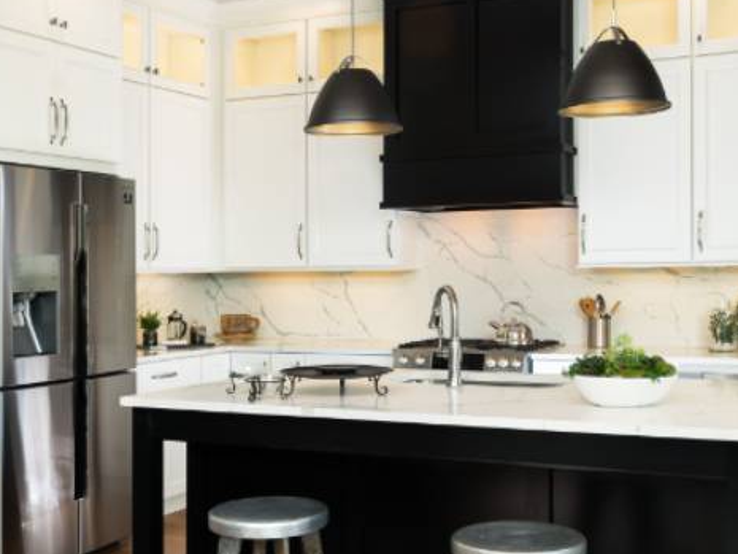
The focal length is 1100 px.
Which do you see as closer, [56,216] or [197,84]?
[56,216]

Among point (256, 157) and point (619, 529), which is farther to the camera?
point (256, 157)

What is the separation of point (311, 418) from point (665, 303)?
2.91 meters

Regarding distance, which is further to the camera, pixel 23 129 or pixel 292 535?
pixel 23 129

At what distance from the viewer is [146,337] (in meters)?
5.99

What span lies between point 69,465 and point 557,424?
2.54m

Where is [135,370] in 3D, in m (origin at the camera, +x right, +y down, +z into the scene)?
(-1.07, 0.43, 5.16)

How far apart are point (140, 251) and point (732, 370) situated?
3015 mm

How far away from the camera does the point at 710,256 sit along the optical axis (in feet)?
17.0

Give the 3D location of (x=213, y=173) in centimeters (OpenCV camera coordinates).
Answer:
(-89, -60, 637)

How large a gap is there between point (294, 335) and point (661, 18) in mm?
2803

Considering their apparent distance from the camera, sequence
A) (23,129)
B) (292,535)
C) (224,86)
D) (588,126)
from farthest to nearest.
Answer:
1. (224,86)
2. (588,126)
3. (23,129)
4. (292,535)

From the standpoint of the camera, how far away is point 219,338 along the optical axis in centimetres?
659

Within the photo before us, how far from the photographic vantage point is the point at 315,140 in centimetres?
616

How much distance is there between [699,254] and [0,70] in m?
3.23

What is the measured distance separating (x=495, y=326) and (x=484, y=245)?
18.8 inches

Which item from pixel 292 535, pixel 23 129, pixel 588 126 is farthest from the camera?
pixel 588 126

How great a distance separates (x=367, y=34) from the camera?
6.04 metres

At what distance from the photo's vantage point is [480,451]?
10.2ft

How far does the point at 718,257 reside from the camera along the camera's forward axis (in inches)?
203

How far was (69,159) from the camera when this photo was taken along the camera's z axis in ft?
15.9

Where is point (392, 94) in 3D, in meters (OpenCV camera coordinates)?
(0.13, -0.95, 5.67)

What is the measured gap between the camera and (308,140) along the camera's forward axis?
616cm
